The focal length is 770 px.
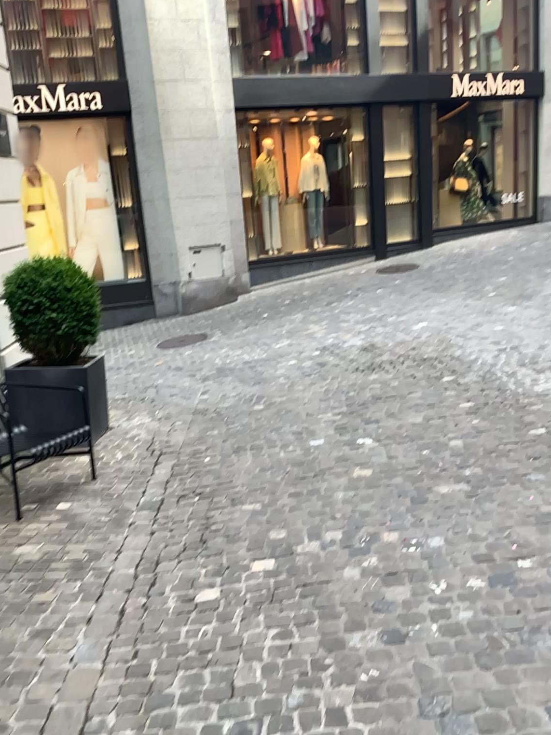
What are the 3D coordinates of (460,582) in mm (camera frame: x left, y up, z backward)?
(-737, -854, -3035)

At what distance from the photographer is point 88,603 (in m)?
3.29

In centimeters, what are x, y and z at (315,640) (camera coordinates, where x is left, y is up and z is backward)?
(-15, -99, -277)

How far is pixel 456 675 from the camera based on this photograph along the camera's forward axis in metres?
2.43

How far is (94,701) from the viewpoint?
2.58m

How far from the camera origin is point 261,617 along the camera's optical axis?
9.76 ft

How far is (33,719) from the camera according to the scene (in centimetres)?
252

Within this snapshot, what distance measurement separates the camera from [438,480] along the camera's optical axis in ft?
13.7

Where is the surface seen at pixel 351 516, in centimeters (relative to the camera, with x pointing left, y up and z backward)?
(-39, -75, -385)

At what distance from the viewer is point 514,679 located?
237cm

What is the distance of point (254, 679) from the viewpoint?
101 inches

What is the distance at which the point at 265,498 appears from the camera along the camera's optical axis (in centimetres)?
428
